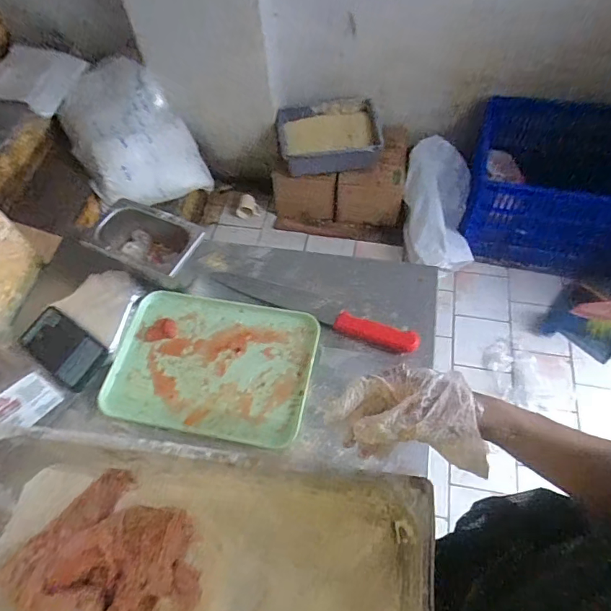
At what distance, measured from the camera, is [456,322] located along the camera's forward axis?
1.658m

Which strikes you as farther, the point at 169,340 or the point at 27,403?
the point at 169,340

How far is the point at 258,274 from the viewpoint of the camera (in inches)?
30.56

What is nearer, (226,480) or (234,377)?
(226,480)

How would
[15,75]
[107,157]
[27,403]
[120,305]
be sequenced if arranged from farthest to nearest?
[15,75] → [107,157] → [120,305] → [27,403]

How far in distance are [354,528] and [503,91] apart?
1932mm

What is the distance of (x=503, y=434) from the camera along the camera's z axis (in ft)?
1.372

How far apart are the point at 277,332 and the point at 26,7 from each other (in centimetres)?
177.6

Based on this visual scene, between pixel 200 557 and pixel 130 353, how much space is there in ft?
1.071

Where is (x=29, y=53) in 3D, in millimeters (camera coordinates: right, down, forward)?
(-1076, -981, 1752)

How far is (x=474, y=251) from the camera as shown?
1.668m

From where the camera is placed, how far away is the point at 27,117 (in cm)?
159.6

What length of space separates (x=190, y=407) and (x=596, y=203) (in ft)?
4.763

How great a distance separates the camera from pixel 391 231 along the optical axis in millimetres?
1889

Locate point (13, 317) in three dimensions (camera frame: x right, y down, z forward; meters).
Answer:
(-0.492, 0.021, 0.749)

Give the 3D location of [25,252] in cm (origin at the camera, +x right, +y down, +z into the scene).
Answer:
(-48.1, -9.0, 76.7)

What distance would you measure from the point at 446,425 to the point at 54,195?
1689mm

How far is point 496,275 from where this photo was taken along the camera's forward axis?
1.690 m

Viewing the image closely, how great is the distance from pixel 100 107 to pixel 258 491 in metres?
1.534

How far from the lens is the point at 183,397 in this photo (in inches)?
26.05

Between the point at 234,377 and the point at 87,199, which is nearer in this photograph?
the point at 234,377

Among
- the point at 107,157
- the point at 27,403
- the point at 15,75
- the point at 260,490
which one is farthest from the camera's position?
the point at 15,75

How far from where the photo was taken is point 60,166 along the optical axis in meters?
1.606
